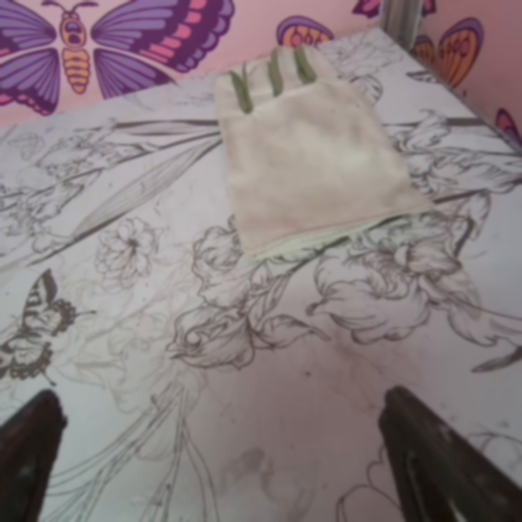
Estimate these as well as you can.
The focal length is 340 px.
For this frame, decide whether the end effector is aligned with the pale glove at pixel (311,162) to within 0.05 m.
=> No.
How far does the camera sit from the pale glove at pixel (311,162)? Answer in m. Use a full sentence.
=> Seen from the camera, the pale glove at pixel (311,162) lies at a depth of 0.270 m.
